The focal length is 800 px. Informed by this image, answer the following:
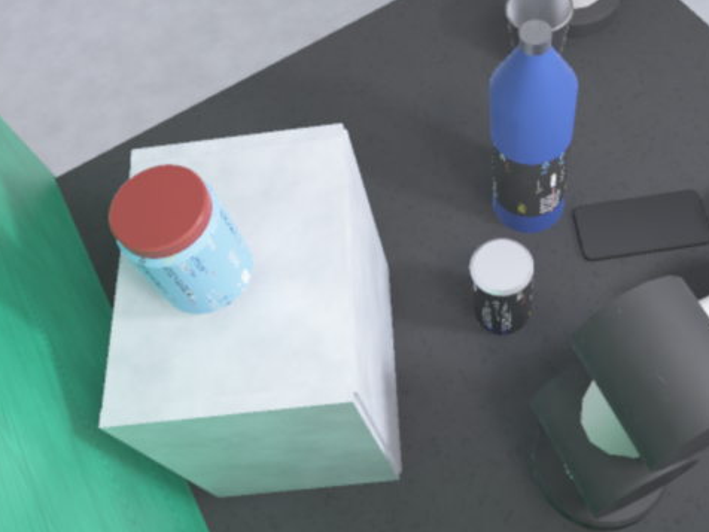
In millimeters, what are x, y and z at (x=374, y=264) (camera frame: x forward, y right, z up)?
(837, 21, 2)

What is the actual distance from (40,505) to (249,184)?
0.310m

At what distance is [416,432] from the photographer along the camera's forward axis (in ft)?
2.923

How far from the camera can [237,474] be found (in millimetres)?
808

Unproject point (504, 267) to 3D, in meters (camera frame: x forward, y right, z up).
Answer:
(0.825, 0.156, -0.001)

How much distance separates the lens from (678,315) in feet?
1.951

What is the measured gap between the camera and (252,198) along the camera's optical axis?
0.710m

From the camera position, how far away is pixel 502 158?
2.798 feet

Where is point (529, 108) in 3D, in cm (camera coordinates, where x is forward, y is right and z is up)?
(75.9, 16.9, 15.3)

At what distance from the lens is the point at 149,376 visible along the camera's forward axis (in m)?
0.652

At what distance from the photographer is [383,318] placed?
866 mm

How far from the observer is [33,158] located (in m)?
1.071

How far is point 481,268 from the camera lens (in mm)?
829

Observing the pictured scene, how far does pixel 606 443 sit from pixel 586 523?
159 millimetres

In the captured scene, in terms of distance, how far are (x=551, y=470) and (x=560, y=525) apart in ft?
0.195
